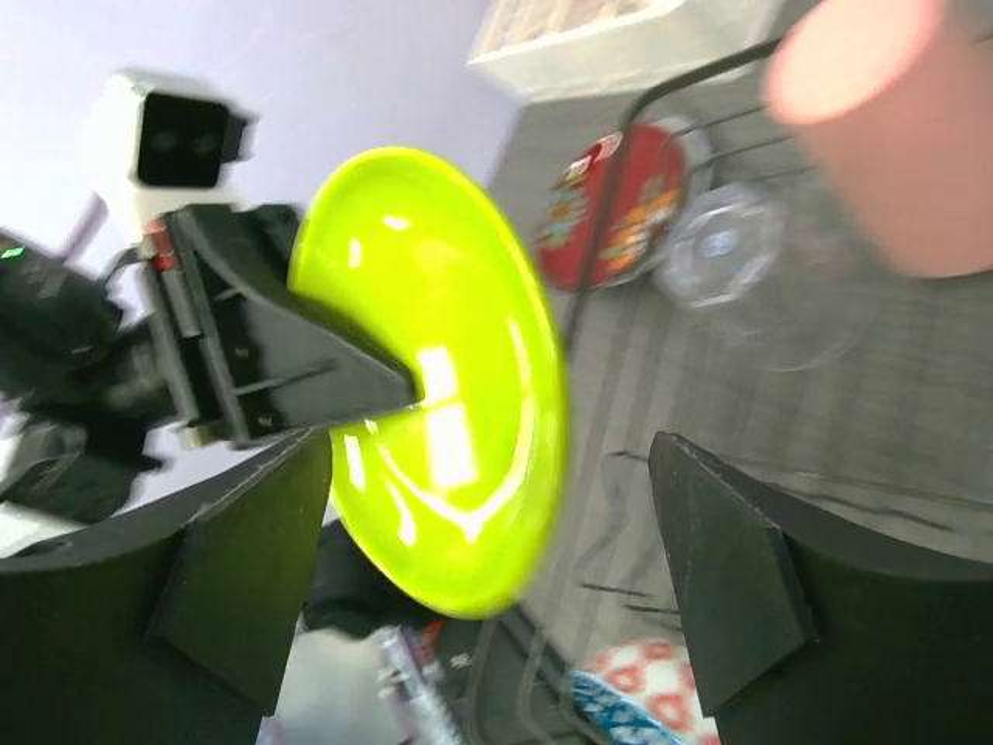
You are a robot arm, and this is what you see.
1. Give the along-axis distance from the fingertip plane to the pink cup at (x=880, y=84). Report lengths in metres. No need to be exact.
0.13 m
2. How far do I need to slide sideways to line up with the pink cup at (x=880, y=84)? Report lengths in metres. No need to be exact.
Right: 0.14 m
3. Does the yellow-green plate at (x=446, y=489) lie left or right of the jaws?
Left
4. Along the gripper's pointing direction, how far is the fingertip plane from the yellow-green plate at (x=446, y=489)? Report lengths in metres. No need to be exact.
0.02 m
